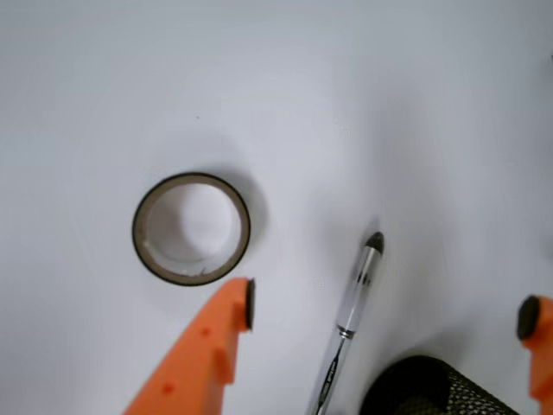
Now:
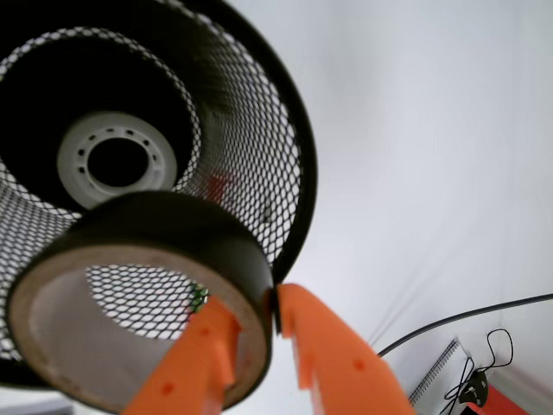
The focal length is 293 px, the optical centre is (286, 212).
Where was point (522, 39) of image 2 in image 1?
out of view
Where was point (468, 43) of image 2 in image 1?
out of view
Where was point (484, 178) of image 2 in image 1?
out of view
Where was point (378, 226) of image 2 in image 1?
out of view
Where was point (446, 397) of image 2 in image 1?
out of view
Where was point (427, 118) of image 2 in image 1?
out of view
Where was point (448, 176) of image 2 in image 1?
out of view
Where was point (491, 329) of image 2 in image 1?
out of view
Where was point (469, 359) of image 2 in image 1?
out of view
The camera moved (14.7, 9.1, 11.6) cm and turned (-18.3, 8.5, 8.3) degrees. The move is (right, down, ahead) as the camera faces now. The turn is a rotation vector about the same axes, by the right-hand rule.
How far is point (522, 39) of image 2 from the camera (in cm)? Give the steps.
In image 1: out of view, so can't triangulate
Estimated depth ≈ 30.3 cm
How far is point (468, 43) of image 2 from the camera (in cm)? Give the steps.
In image 1: out of view, so can't triangulate
Estimated depth ≈ 26.3 cm
